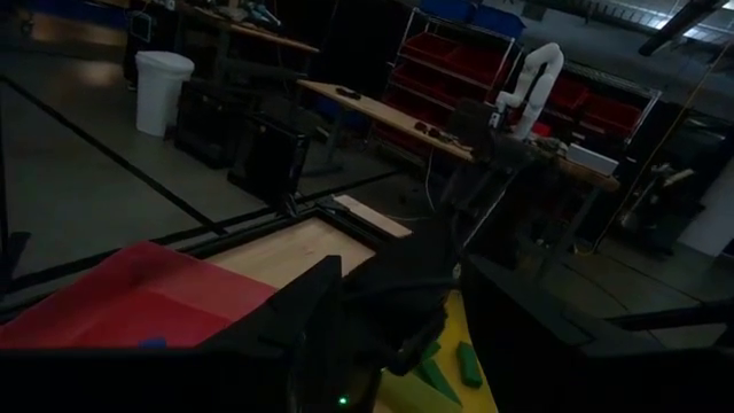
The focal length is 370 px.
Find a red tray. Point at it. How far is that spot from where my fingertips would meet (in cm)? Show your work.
Where the fingertips would meet: pixel (404, 274), depth ≈ 11.0 cm
Red tray: pixel (429, 47), depth ≈ 391.2 cm
Forward = object depth - fingertip depth = 391.2 - 11.0 = 380.2 cm
Right of the fingertips ≈ 62.3 cm
Down from the fingertips ≈ -173.2 cm
Total distance = √(forward² + right² + down²) = √(380.2² + 62.3² + (-173.2)²) = 422.4 cm
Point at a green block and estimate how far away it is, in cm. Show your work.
Pixel: (465, 367)
Opposite edges: (462, 341), (473, 387)
Size in pixels = √((473 - 462)² + (387 - 341)²) = 47 px
Actual size ≈ 7.3 cm
Distance from the camera = focal length × actual size / size in pixels = 370 × 7.3 / 47 = 57.5 cm
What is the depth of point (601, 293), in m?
3.060
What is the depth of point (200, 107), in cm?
281.9
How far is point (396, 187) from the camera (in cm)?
366.2
